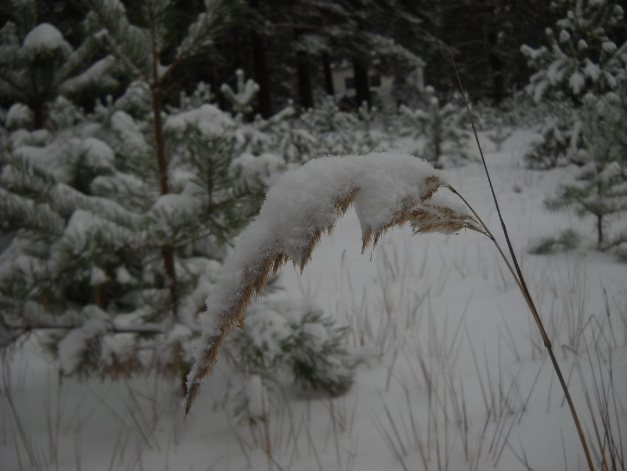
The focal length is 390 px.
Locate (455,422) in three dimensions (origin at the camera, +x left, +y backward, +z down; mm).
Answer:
(-442, -1201, 580)

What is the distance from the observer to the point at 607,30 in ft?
16.8

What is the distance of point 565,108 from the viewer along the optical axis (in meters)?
6.04

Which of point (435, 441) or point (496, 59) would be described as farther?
point (496, 59)

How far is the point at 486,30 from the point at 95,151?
19.2 metres

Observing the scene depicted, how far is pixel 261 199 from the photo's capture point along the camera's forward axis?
1412 millimetres

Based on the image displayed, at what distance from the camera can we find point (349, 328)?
1.81 m

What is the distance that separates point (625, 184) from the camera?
2523mm

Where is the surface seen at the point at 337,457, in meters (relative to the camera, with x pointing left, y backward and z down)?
(-0.07, -1.13, 0.65)

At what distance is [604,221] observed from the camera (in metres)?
2.56

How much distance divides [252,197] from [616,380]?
1.35 metres

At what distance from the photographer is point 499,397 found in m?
1.28

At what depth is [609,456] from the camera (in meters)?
0.93

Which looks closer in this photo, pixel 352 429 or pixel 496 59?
pixel 352 429

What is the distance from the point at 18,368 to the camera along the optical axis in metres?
1.86

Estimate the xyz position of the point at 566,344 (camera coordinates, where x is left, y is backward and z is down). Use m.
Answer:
(-1.02, -1.56, 0.44)

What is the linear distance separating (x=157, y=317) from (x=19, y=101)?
1.45 metres

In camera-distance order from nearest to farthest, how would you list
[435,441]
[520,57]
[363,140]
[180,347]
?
[435,441] < [180,347] < [363,140] < [520,57]

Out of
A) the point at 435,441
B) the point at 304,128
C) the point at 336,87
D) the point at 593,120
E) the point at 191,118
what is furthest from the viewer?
the point at 336,87

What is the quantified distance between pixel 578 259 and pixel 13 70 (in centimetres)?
326

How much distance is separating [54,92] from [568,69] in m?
6.11

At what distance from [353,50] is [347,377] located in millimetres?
11160

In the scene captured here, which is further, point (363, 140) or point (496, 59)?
point (496, 59)
